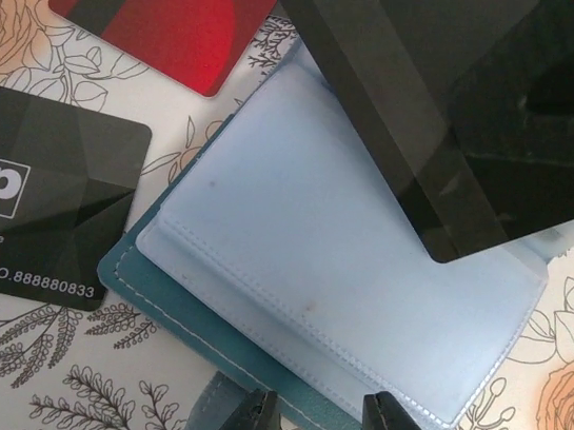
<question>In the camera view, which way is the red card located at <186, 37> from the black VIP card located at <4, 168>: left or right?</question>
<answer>right</answer>
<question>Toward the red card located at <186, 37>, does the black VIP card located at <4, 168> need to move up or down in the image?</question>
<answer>up</answer>
